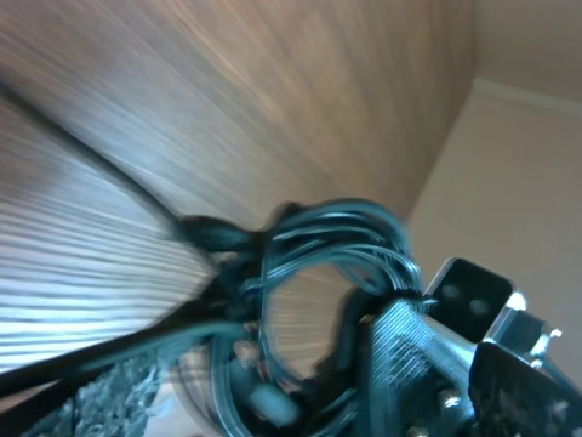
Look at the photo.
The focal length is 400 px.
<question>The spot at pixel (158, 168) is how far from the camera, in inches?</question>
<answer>about 10.5 inches</answer>
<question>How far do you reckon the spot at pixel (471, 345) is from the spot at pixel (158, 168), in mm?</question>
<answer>about 218 millimetres</answer>
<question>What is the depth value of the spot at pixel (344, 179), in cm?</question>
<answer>about 49.2 centimetres</answer>
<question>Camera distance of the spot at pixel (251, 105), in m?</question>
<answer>about 0.313 metres</answer>
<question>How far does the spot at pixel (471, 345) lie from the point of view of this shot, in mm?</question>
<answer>about 197 millimetres</answer>
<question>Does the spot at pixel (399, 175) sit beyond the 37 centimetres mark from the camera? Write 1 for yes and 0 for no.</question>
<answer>1</answer>
